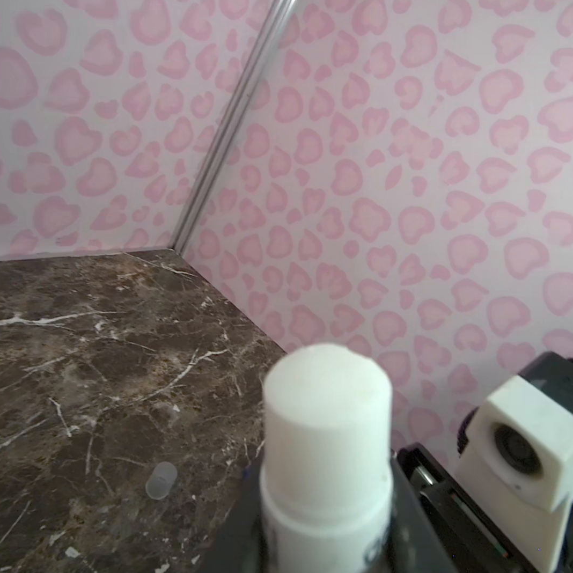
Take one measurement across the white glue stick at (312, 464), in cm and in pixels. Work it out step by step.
Actual size ≈ 2.1 cm
Endpoints: (263, 464), (389, 464)
Apparent size = 389 - 263 = 126 px
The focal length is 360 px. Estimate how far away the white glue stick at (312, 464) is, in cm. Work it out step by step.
Distance from the camera = focal length · actual size / apparent size = 360 · 2.1 / 126 = 6.0 cm
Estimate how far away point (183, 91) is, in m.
0.69
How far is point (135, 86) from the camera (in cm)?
61.1
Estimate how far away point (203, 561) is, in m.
0.06
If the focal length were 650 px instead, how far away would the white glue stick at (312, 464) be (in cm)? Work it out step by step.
Distance from the camera = focal length · actual size / apparent size = 650 · 2.1 / 126 = 10.8 cm
